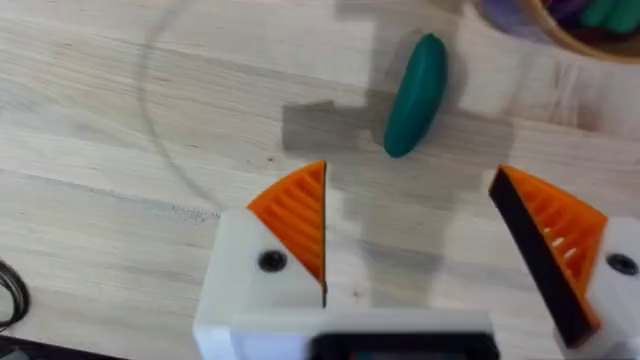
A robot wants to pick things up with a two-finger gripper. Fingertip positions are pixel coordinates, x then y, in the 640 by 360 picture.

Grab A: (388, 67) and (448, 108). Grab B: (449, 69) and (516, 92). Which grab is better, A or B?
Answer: A

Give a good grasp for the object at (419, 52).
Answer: [[382, 90], [448, 110]]

